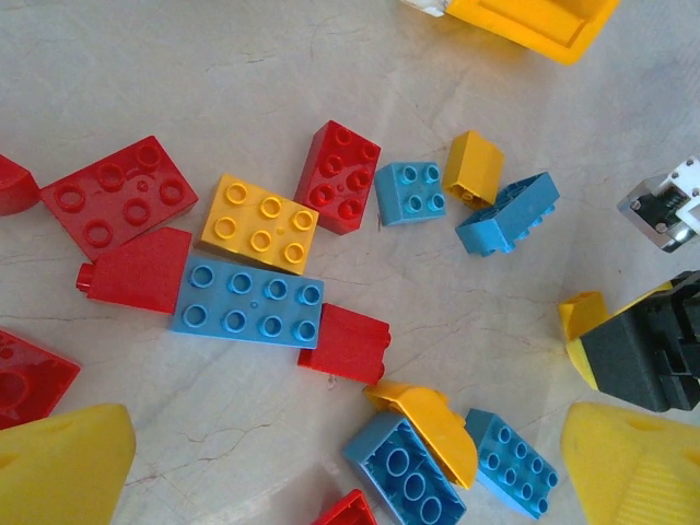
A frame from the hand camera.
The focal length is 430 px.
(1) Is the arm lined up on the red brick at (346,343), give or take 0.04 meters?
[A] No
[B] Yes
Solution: A
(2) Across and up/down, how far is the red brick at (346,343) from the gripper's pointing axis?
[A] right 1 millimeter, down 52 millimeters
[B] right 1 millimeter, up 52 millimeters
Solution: A
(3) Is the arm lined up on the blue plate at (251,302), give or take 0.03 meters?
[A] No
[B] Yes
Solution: A
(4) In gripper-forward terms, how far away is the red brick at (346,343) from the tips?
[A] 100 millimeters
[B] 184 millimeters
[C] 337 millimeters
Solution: A
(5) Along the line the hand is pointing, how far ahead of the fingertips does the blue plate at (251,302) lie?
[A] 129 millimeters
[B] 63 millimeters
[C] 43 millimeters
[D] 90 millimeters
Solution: D
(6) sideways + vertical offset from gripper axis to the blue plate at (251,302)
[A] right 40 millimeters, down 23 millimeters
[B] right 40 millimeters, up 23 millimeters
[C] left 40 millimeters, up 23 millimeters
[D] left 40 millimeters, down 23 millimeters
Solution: D
